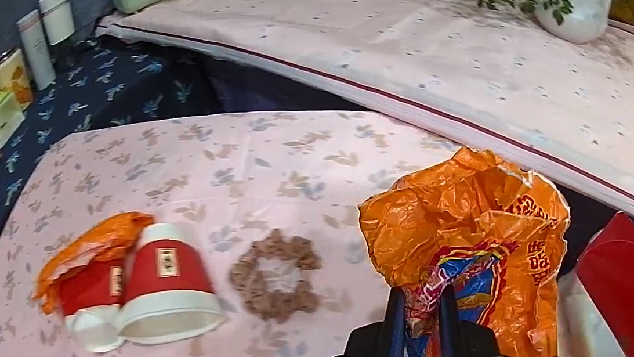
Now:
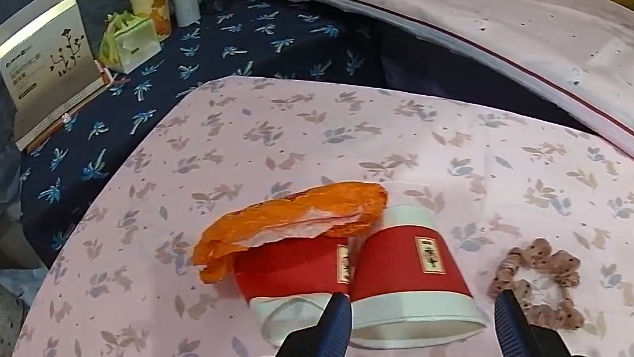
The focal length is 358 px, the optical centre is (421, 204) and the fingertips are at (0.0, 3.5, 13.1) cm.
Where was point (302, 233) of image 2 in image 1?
[79, 262]
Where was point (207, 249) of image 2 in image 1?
[40, 288]
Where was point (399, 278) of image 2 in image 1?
[143, 284]
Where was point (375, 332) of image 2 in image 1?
[139, 331]
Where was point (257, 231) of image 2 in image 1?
[57, 267]
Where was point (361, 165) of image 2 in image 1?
[147, 195]
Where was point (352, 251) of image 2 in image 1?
[126, 269]
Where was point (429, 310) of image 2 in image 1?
[161, 306]
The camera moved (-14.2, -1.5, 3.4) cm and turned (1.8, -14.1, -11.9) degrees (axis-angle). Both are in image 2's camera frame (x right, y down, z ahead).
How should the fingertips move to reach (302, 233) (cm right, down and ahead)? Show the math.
Same point in image 1: (79, 262)
Lens distortion: too large to triangulate
Depth ≈ 19.2 cm
Right of the camera ≈ -6.6 cm
Down from the camera ≈ 1.6 cm
From the fingertips = (right, down, depth) - fingertips = (-6.6, 1.6, 19.2) - (0.0, 3.5, 13.1) = (-6.6, -1.9, 6.1) cm
Between the fingers? no
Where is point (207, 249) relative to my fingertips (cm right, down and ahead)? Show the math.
Same point in image 1: (40, 288)
Lens distortion: too large to triangulate
Depth ≈ 18.8 cm
Right of the camera ≈ -13.0 cm
Down from the camera ≈ 2.7 cm
From the fingertips = (right, down, depth) - fingertips = (-13.0, 2.7, 18.8) - (0.0, 3.5, 13.1) = (-13.0, -0.8, 5.7) cm
Between the fingers? no
